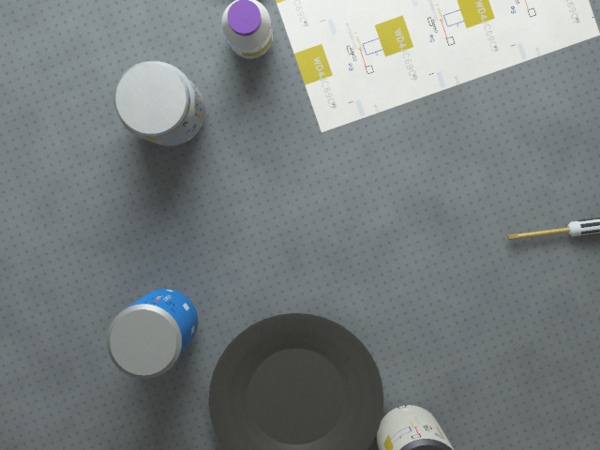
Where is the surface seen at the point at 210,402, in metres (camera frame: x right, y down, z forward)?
(-0.090, 0.178, 0.814)

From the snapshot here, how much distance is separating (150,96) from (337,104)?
200mm

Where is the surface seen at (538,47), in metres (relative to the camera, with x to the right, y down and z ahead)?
(0.240, -0.179, 0.817)

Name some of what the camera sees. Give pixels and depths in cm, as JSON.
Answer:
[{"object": "bottle", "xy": [247, 28], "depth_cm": 72.5}, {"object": "can", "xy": [152, 333], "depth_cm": 70.6}]

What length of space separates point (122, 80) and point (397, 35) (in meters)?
0.28

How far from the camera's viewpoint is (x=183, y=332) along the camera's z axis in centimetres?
72.3

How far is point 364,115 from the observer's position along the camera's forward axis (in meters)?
0.82

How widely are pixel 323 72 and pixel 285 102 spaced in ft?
0.16

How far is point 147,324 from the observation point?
2.315ft

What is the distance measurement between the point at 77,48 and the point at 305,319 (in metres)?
0.36

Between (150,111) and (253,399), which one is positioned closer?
(150,111)

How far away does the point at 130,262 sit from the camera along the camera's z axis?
2.709 feet

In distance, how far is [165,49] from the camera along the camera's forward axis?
81.7cm

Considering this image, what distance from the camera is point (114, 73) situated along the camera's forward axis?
2.684 ft

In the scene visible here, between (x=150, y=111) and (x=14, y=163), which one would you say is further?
(x=14, y=163)

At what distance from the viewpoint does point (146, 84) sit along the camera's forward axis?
27.98 inches

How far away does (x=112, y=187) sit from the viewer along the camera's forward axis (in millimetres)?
823

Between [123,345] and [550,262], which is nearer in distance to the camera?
[123,345]
